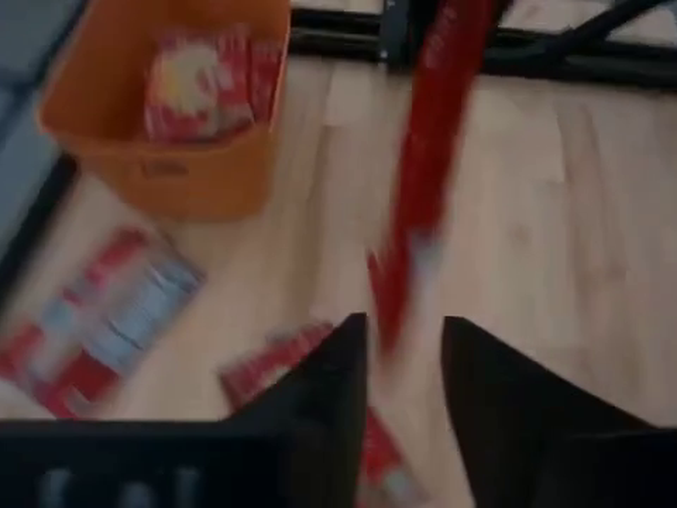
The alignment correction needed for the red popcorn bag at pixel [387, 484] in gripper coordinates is 0.2 cm to the right and 22.3 cm down.
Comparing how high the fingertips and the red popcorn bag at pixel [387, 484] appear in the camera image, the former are higher.
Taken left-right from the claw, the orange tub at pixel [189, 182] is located 16.6 cm to the left.
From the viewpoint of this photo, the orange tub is 39.1 cm away.
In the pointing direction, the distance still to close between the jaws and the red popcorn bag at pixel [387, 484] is 16.9 cm.
